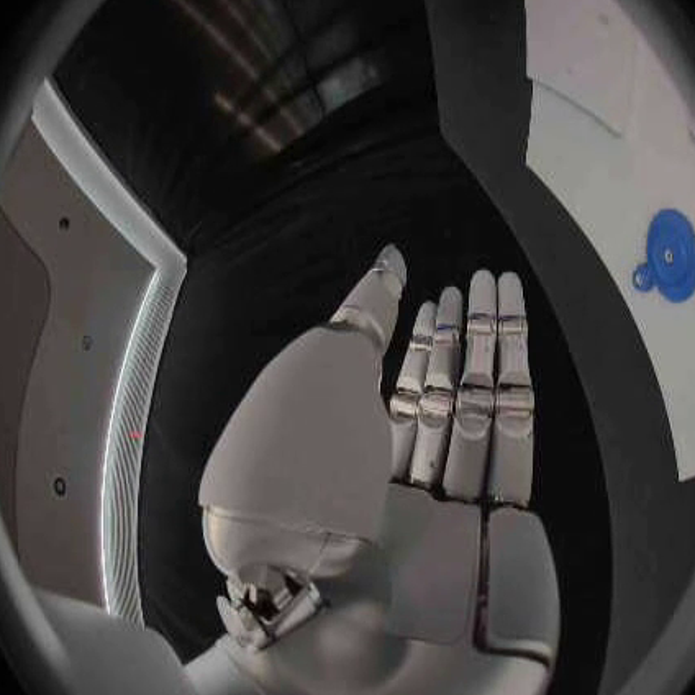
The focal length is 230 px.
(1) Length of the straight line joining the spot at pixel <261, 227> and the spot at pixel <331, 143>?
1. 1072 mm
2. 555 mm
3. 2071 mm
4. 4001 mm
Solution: 2. 555 mm
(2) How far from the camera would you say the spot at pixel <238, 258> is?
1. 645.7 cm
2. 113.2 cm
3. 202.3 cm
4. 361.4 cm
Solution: 2. 113.2 cm
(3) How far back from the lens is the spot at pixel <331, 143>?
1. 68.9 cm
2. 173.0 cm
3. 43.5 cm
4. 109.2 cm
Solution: 4. 109.2 cm
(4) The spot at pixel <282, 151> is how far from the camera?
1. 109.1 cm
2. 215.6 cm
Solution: 1. 109.1 cm
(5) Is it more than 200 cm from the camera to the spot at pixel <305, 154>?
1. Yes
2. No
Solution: 2. No
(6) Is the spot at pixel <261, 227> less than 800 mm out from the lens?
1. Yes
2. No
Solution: 2. No
